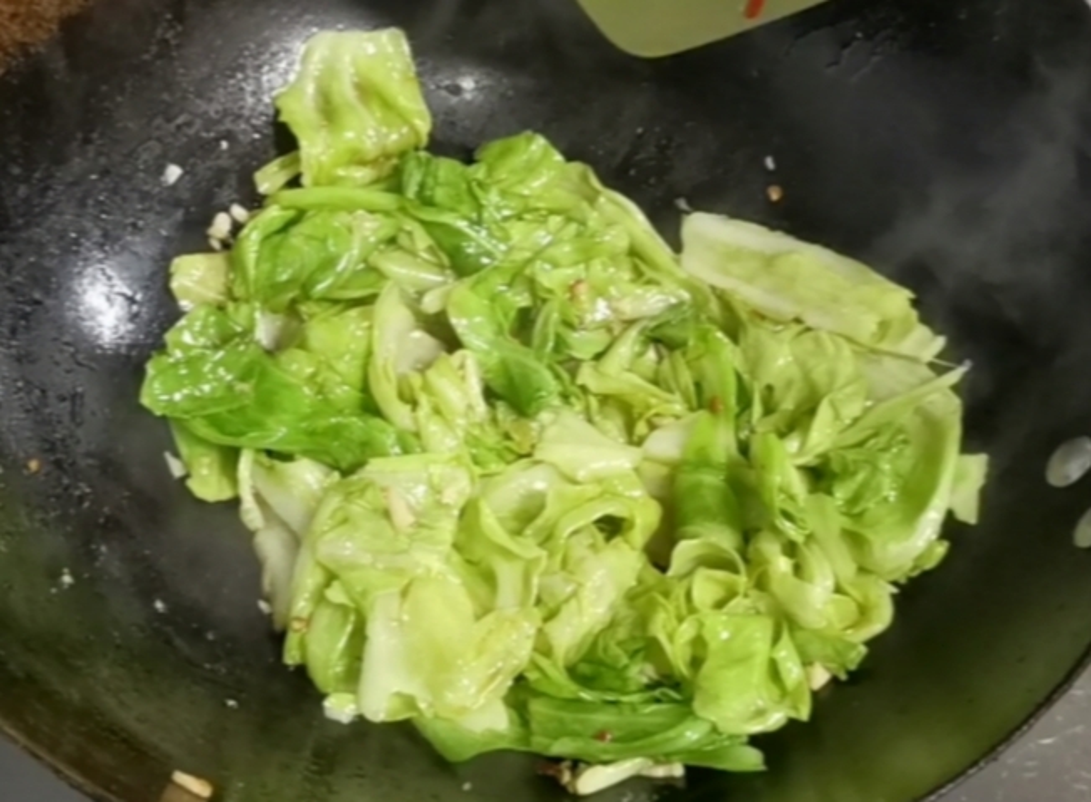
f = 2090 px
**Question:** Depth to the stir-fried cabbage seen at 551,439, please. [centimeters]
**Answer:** ~55.1 cm

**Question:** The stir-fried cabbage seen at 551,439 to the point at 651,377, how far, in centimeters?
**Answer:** ~4.2 cm

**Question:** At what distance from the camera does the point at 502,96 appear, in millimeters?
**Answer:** ~607 mm

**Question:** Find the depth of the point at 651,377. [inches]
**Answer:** ~22.8 in

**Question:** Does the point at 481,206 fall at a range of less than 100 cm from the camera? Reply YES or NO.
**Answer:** YES

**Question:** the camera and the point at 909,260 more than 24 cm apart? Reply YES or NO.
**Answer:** YES

